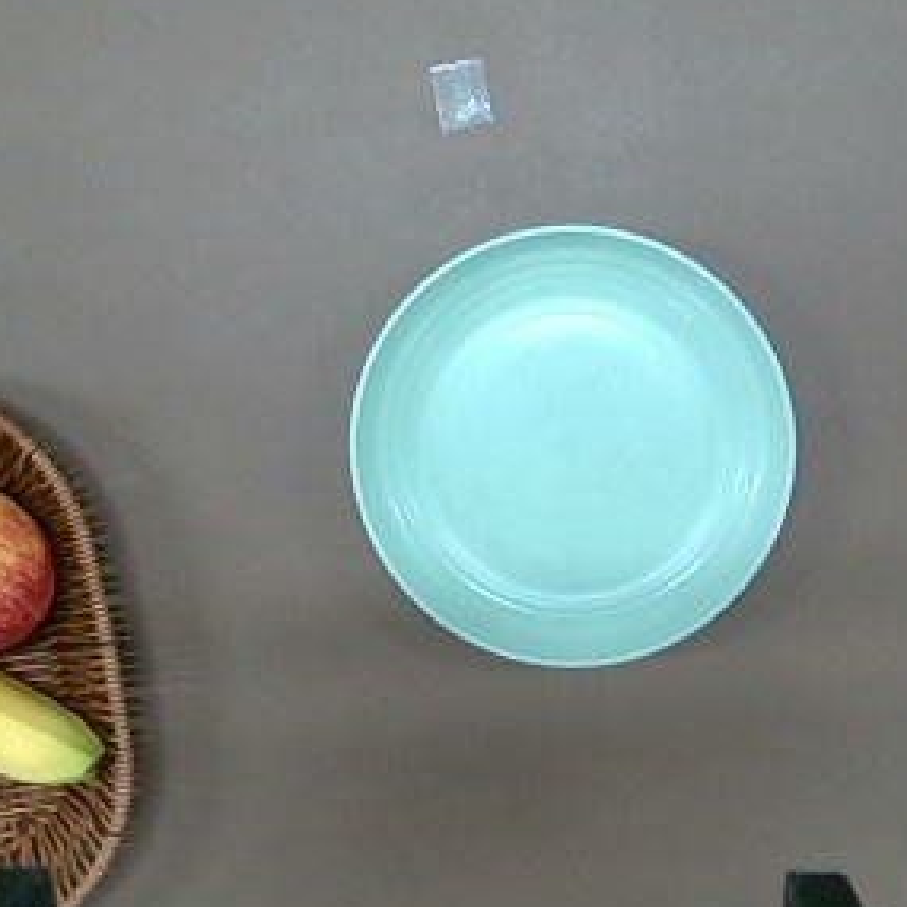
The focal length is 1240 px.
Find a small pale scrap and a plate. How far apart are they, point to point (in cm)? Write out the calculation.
Small pale scrap: at (459, 81), depth ~ 56.0 cm
Plate: at (571, 424), depth ~ 56.7 cm
Gap across the image ~ 16.4 cm
Depth gap = 56.7 - 56.0 = 0.7 cm
Distance = sqrt(gap across the image**2 + depth gap**2) = sqrt(16.4**2 + 0.7**2) = 16.4 cm
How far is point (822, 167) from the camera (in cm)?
55.6
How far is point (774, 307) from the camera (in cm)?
56.3
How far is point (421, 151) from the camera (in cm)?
56.4
